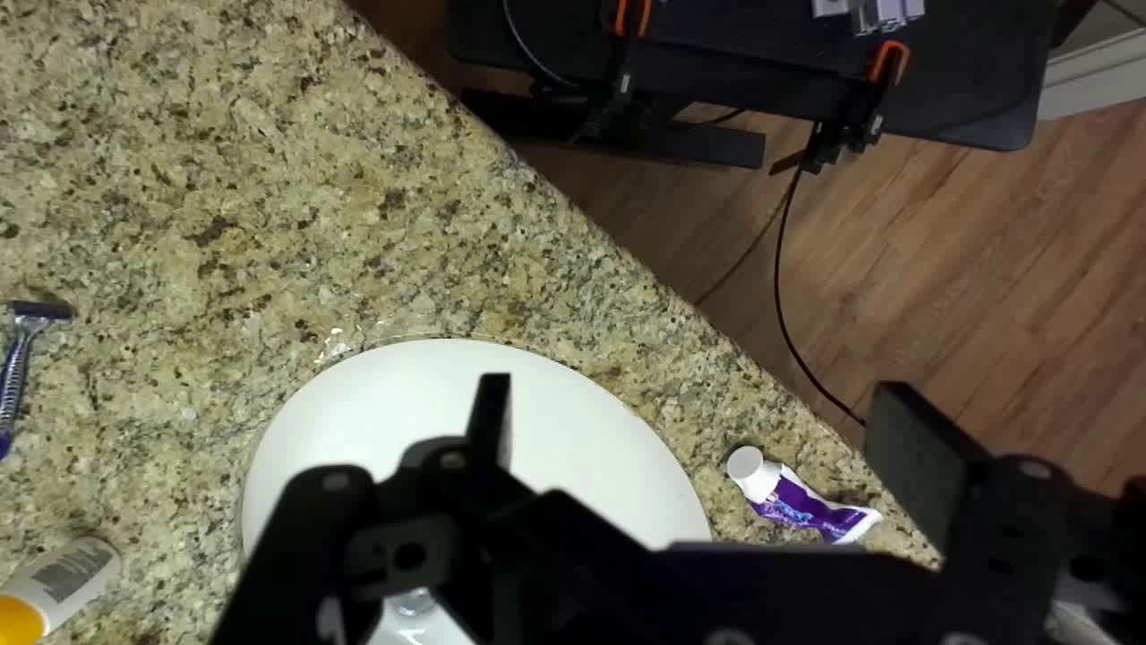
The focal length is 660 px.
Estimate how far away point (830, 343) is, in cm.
151.1
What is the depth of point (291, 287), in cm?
50.0
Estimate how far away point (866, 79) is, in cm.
64.7
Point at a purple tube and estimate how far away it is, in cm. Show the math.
Location: (801, 506)
Edges: (724, 464), (862, 536)
Apparent size = √((862 - 724)² + (536 - 464)²) = 156 px
Actual size ≈ 13.9 cm
Distance from the camera = focal length · actual size / apparent size = 660 · 13.9 / 156 = 58.8 cm
